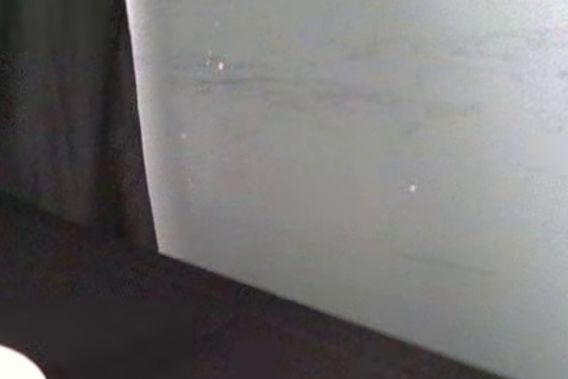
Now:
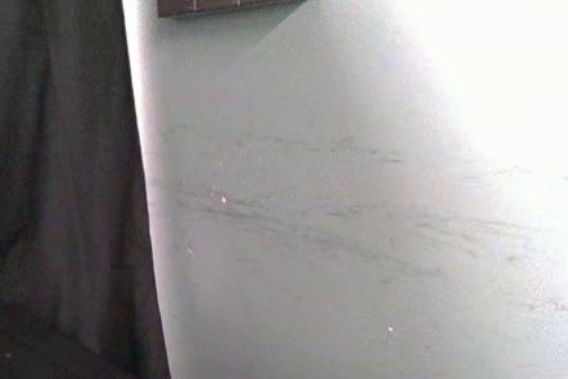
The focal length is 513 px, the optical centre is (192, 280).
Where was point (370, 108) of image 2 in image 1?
out of view
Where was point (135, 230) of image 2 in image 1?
[122, 106]
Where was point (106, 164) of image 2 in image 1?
[89, 30]
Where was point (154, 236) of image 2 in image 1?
[144, 125]
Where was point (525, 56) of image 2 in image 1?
out of view
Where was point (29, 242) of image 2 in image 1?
[3, 121]
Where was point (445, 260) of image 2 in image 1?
[481, 91]
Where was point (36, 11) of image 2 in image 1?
out of view
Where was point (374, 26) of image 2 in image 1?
out of view
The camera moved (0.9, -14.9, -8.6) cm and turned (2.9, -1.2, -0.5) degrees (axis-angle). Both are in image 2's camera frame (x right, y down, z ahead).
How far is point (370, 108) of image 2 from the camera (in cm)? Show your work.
In image 1: out of view, so can't triangulate
Depth by eye ≈ 65.5 cm
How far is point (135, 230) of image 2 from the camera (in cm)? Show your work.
In image 1: (122, 106)
Lens distortion: small
Corrected for the turn = (122, 106) rotated by (-2.9, 1.2, 0.5) degrees = (135, 134)
Parallax in y = 134 − 230 = -96 px
Pixels from centre = 134 − 280 = -146 px
Depth = (focal length × move down − pixels from centre × move ahead) ÷ parallax = (513 × (-14.9) − (-146) × (-8.6)) ÷ (-96) = (-7643.7 − 1255.6) ÷ (-96) = -8899.3 ÷ (-96) = 92.7 cm
